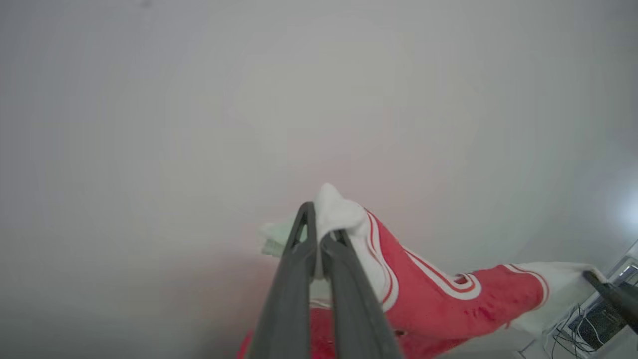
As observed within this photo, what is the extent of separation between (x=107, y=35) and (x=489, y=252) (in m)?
0.626

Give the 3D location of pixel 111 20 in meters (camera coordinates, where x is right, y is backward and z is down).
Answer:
(-0.221, -0.260, -0.163)

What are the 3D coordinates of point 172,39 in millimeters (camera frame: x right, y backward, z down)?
(-160, -273, -147)

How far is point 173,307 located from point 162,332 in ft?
0.114

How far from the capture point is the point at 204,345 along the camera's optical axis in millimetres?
358

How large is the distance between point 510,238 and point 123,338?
642mm

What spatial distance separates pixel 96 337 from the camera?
0.334 m

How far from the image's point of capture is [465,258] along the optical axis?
418mm

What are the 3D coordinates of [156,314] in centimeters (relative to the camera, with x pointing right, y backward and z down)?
(-22.8, -34.7, 20.6)

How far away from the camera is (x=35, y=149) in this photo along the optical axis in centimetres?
26.5

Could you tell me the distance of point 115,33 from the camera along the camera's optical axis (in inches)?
10.29

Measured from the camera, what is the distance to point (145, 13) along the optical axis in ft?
0.871

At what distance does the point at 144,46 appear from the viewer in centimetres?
26.9

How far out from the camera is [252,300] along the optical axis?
0.382m

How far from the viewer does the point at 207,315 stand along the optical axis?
36.8cm
